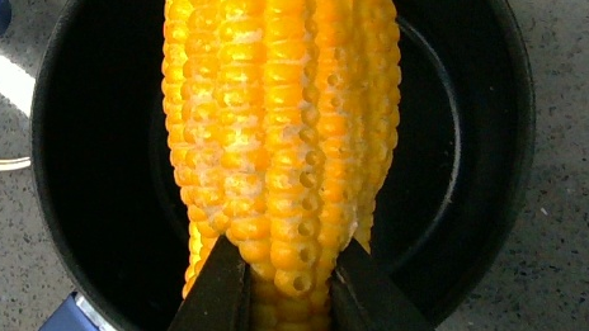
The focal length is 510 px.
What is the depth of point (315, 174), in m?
0.08
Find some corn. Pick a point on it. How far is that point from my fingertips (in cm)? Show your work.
Where the fingertips would meet: pixel (266, 228), depth ≈ 10.0 cm
Corn: pixel (283, 76), depth ≈ 8.4 cm
Ahead = object depth - fingertip depth = 8.4 - 10.0 = -1.6 cm
Right of the fingertips ≈ 0.2 cm
Down from the fingertips ≈ -2.9 cm
Distance = √(ahead² + right² + down²) = √((-1.6)² + 0.2² + (-2.9)²) = 3.3 cm
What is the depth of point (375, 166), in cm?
9.2
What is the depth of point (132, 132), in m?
0.23
